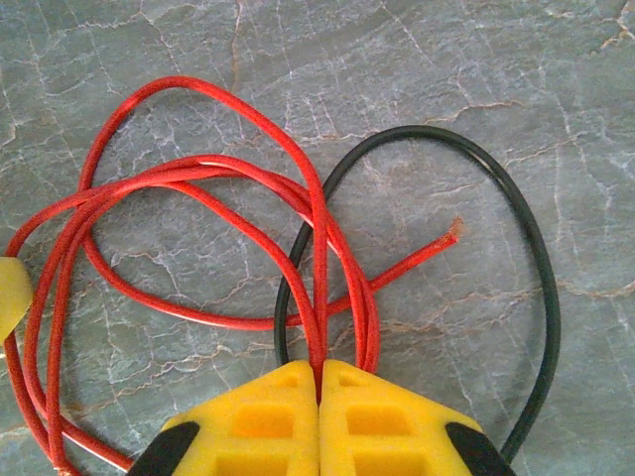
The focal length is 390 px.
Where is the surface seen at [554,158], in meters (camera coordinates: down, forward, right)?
(-0.020, 0.102, 0.062)

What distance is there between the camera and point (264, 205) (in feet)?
0.375

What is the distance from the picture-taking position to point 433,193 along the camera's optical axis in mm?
107

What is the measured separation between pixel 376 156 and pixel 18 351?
13.0 cm

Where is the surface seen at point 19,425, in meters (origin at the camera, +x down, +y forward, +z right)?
(0.061, 0.123, -0.097)

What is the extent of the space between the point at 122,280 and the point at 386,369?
8.4 cm

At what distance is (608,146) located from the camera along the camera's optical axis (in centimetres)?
10.0

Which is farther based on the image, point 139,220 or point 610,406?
point 139,220

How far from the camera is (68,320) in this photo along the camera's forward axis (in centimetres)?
12.3

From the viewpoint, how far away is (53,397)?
0.119 m

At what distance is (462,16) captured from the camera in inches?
4.24

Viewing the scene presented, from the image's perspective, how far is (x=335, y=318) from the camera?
0.358ft

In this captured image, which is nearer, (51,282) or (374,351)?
(374,351)

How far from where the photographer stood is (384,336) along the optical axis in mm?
107

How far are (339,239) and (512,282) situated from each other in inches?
1.86

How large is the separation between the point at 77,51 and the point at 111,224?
2.35 inches
